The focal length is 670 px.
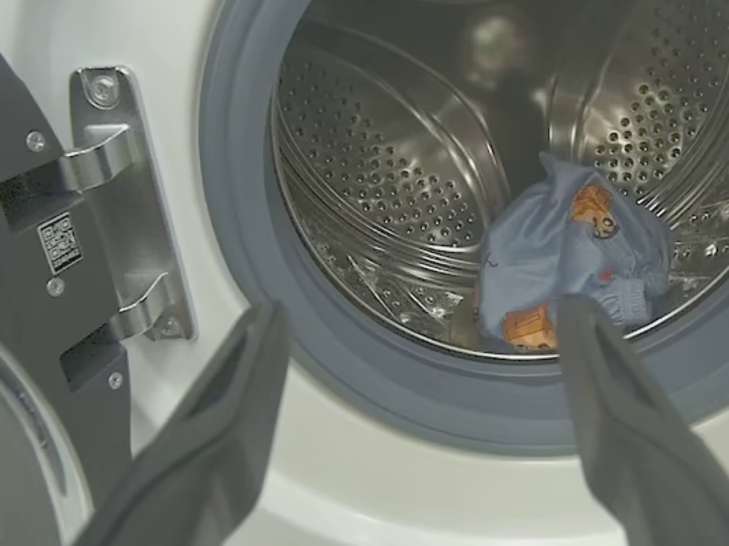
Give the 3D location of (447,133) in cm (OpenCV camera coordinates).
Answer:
(8.5, -14.4, 68.3)

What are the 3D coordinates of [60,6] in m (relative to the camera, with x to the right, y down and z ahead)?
(-0.131, -0.116, 0.293)

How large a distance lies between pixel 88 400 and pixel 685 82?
602 millimetres

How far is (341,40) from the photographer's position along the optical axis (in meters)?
0.642

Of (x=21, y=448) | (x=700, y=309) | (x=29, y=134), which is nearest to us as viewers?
(x=21, y=448)

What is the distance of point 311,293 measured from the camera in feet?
1.236

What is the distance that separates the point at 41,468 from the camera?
0.625 ft

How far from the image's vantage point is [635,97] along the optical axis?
654mm

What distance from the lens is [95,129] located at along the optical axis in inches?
12.38

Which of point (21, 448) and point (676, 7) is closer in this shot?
point (21, 448)

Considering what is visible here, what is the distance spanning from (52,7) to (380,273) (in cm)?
48.4

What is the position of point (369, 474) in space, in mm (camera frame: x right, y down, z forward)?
(4, 118, 415)

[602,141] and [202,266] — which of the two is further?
[602,141]

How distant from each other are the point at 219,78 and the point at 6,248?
11.1cm

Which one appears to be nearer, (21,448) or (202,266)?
(21,448)

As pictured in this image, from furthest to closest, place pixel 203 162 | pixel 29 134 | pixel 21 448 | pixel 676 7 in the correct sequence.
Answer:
pixel 676 7 > pixel 203 162 > pixel 29 134 > pixel 21 448

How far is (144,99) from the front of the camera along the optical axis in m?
0.314

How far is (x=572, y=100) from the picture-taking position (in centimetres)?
64.3

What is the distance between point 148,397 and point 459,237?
1.403 ft

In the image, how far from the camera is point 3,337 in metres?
0.266

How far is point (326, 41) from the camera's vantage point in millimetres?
638

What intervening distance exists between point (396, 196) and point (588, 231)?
0.296 meters

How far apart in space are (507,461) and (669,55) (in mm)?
448
